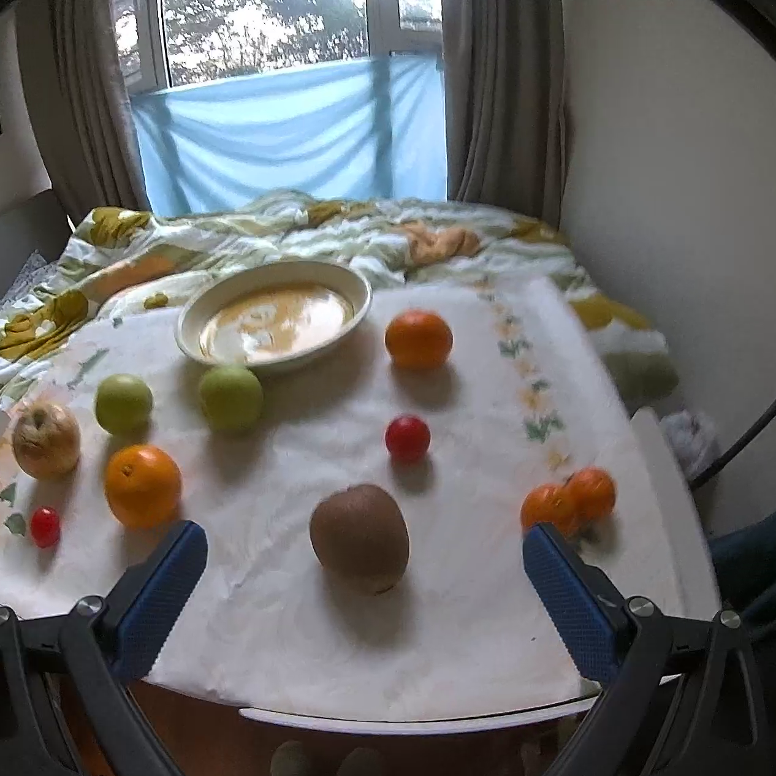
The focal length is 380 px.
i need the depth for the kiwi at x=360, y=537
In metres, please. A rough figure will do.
0.19
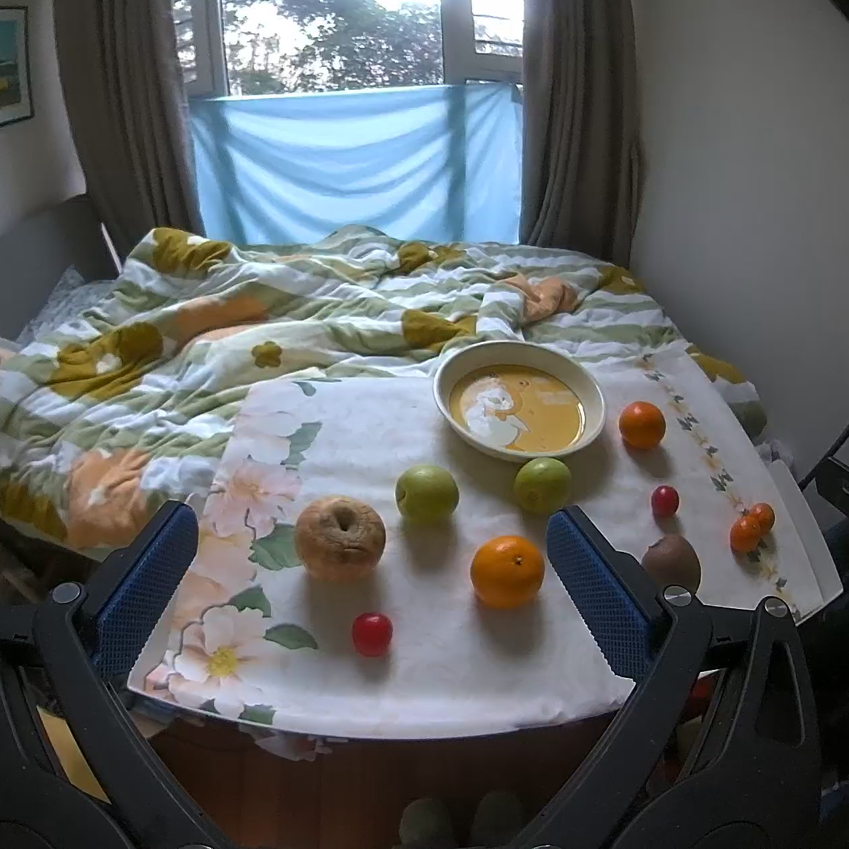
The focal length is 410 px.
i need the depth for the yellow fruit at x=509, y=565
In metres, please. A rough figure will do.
0.27
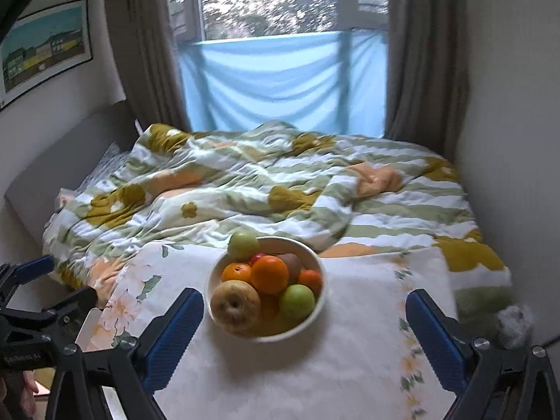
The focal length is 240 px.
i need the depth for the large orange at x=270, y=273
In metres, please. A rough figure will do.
0.34
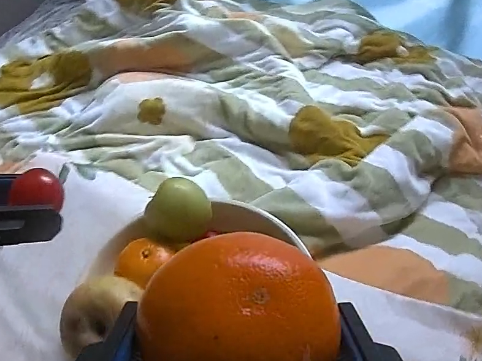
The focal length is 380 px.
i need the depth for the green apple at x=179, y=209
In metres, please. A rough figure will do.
0.30
